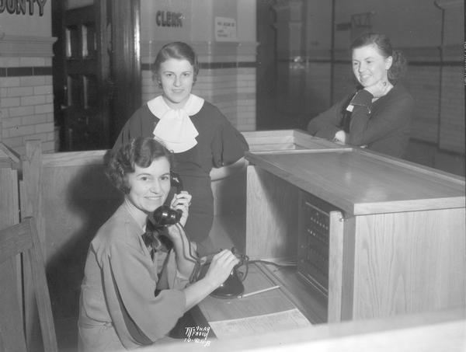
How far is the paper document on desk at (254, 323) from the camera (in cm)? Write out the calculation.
Edges: (213, 332), (305, 316)
Real size ≈ 18.8 cm
Size in pixels = √((305 - 213)² + (332 - 316)²) = 93 px
Focal length ≈ 590 px
Depth = focal length · real size / size in pixels = 590 · 18.8 / 93 = 119.3 cm
